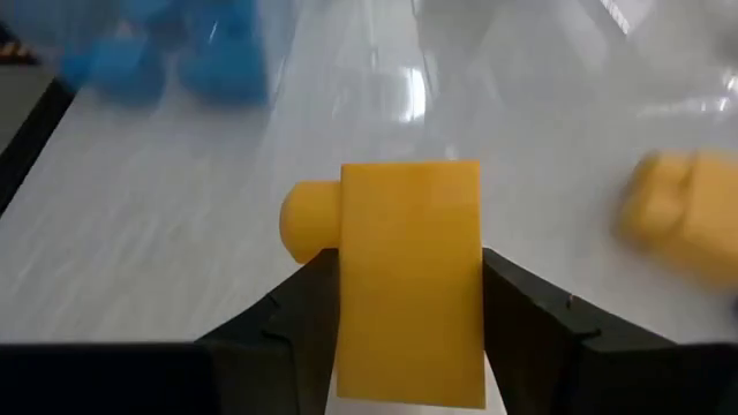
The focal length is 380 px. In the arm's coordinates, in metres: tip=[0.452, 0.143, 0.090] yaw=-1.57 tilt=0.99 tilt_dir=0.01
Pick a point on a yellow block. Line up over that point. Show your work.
Yellow block: pixel (411, 277)
Spot straight below the gripper: (403, 269)
Offset right in the image ≈ 0.001 m
Offset up in the image ≈ -0.007 m
Image right, in the arm's axes = (cos(yaw), sin(yaw)) = (cos(-1.57), sin(-1.57)) = (0.001, -1.000)
Image up, in the arm's axes = (-sin(yaw), cos(yaw)) = (1.000, 0.001)
Move = offset right * image right + offset up * image up = 0.001 * (0.001, -1.000) + (-0.007) * (1.000, 0.001) = (-0.007, -0.001) m
Target = tip + move = (0.452, 0.143) + (-0.007, -0.001) = (0.445, 0.142) m
Distance to move = sqrt((-0.007)^2 + (-0.001)^2) = 0.007 m
Already lined up (within 0.02 m)? 0.007 < 0.02, so yes
